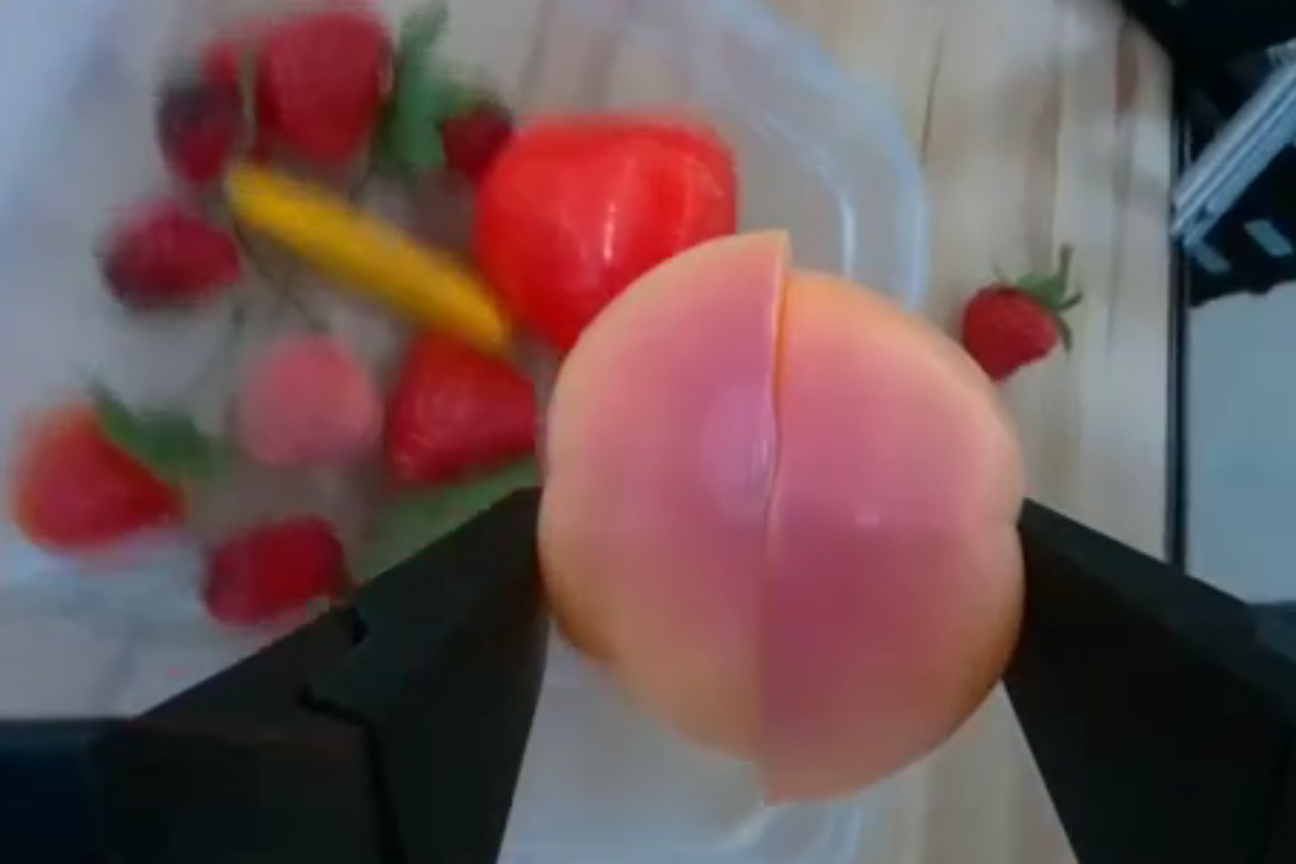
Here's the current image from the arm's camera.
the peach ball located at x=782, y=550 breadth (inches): 2.0
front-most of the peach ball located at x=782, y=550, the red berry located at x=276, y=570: peach ball
